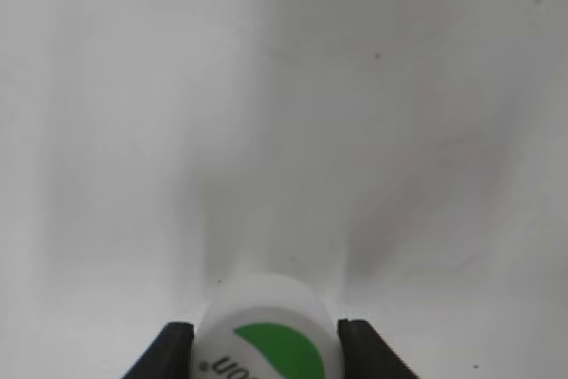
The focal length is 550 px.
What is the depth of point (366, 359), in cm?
9.8
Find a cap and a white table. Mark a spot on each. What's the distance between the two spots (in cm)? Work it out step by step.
Cap: pixel (268, 375), depth ≈ 10.5 cm
White table: pixel (82, 168), depth ≈ 13.5 cm
Difference in the image plane ≈ 6.4 cm
Depth difference = 13.5 − 10.5 = 3.0 cm
Distance = √(difference in the image plane² + depth difference²) = √(6.4² + 3.0²) = 7.1 cm
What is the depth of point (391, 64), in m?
0.124
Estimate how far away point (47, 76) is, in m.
0.130
